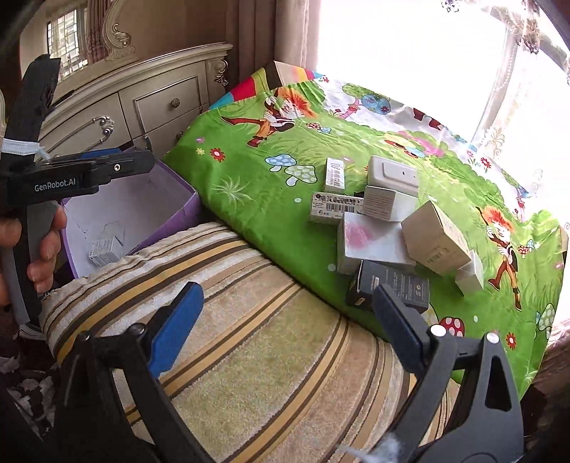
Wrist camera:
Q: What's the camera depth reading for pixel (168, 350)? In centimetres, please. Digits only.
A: 6.4
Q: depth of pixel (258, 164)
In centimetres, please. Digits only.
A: 36.5
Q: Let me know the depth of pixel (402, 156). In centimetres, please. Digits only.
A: 44.5
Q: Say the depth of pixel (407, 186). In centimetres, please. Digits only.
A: 29.5
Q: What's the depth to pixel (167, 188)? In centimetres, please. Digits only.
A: 41.7
